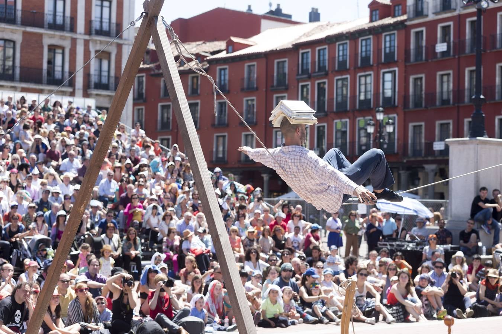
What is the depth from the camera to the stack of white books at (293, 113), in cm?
576.2
